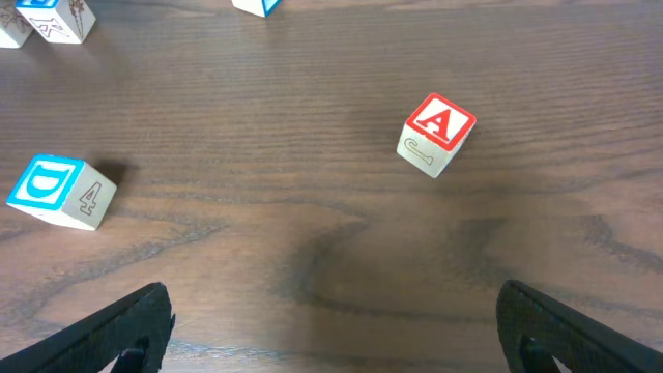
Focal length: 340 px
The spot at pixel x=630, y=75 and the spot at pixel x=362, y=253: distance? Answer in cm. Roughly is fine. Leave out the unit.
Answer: 23
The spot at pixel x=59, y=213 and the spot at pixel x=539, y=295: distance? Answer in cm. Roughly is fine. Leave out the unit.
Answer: 21
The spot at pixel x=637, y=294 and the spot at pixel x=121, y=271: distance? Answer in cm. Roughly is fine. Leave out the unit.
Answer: 27
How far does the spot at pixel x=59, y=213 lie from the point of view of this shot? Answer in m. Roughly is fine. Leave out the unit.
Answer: 0.17
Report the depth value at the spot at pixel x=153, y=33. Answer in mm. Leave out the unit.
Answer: 261
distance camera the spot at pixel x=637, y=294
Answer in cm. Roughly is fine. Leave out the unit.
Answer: 17
